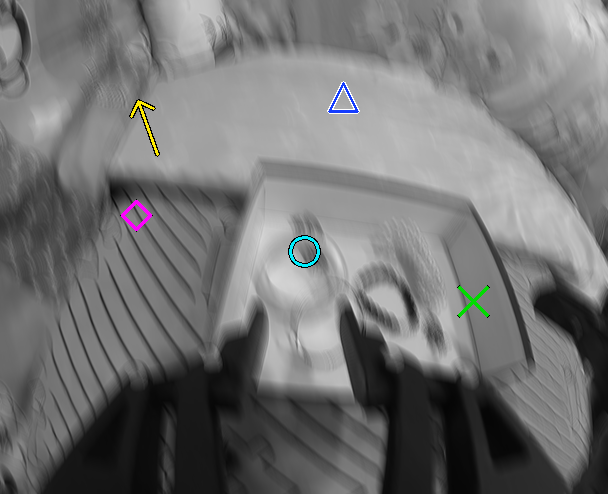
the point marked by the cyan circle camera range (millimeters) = 240
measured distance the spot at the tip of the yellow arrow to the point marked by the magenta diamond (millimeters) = 279
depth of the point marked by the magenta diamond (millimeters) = 239
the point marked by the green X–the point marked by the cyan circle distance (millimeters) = 182
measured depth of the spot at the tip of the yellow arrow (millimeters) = 342
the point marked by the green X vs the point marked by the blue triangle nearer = point marked by the green X
